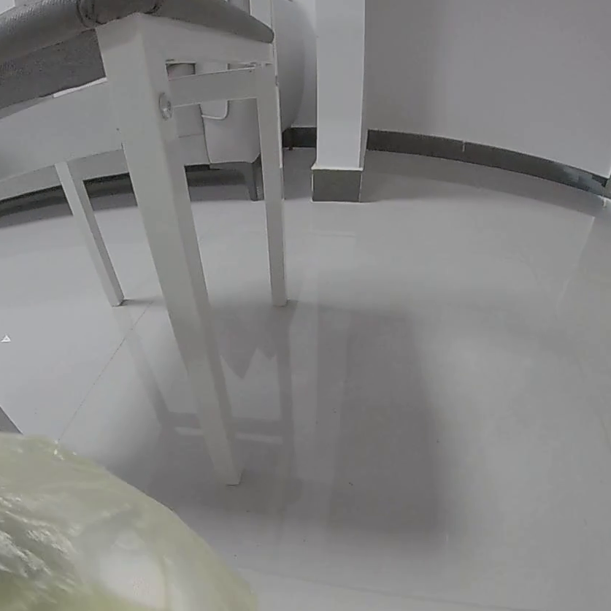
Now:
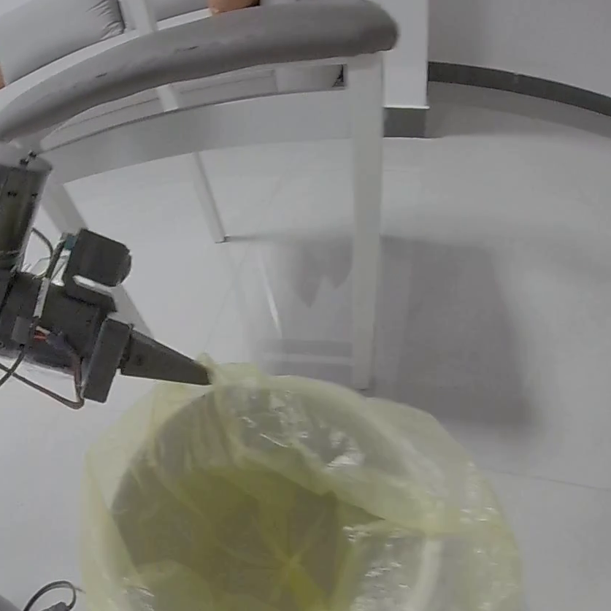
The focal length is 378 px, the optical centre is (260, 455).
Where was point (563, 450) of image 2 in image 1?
[489, 563]
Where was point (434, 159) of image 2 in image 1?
[365, 223]
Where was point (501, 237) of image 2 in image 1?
[427, 302]
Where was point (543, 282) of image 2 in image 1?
[473, 350]
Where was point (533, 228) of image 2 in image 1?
[465, 292]
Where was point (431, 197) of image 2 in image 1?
[353, 260]
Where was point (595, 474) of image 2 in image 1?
[531, 592]
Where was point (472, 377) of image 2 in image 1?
[374, 469]
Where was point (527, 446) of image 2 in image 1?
[440, 559]
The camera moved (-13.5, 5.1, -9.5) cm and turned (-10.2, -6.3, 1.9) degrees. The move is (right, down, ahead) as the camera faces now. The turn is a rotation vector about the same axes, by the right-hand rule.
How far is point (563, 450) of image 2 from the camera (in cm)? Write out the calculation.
In image 1: (489, 563)
Lens distortion: too large to triangulate
Estimated depth ~ 44.2 cm
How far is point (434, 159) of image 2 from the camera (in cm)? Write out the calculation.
In image 1: (365, 223)
Lens distortion: too large to triangulate
Estimated depth ~ 79.7 cm
